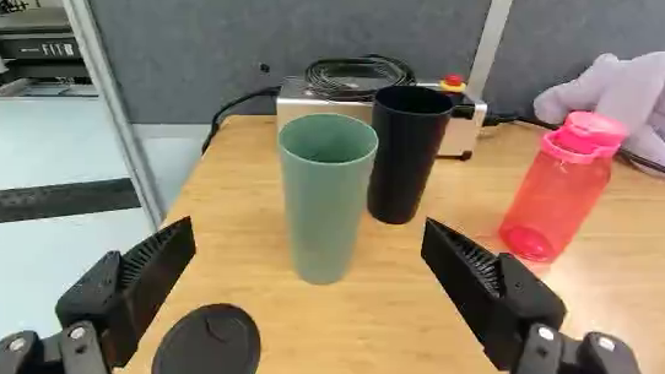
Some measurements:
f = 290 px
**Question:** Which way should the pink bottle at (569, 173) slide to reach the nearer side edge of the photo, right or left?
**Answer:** right

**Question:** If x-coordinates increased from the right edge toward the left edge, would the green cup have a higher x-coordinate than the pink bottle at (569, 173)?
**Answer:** yes

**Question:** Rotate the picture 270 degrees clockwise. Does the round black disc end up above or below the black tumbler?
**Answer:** below

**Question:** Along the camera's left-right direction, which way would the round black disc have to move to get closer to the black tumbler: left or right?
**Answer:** right

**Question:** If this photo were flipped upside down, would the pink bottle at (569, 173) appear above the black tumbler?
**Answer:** yes

